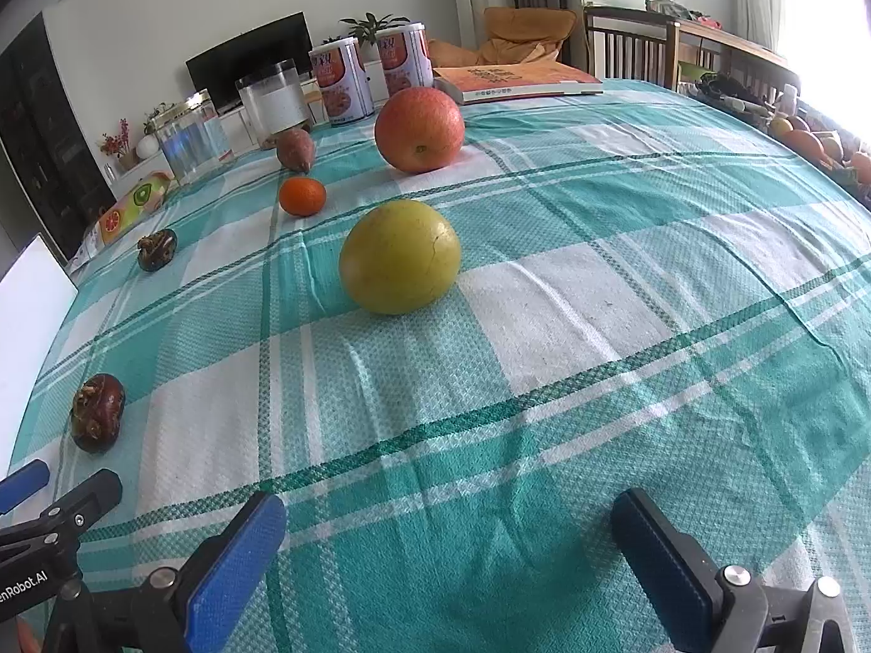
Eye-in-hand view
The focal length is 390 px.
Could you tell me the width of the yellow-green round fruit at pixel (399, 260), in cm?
5.1 centimeters.

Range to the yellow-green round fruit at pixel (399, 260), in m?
0.144 meters.

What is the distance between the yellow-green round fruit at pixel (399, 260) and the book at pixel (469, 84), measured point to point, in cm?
40.4 centimeters.

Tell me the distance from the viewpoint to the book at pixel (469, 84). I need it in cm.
37.8 centimeters.

